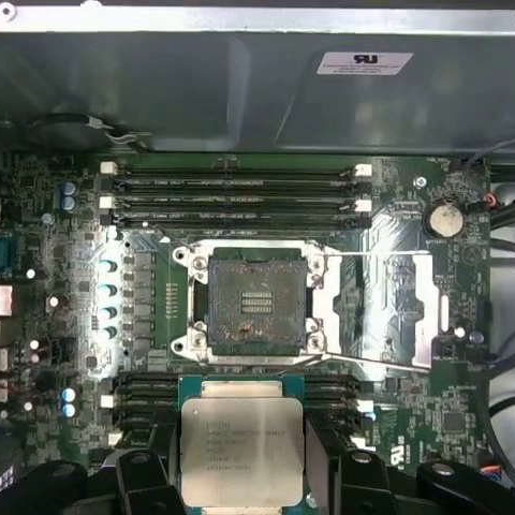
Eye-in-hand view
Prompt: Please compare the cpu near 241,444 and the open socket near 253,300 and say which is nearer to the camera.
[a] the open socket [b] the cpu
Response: [b]

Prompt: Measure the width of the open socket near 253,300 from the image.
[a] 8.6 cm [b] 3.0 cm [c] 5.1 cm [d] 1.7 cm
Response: [a]

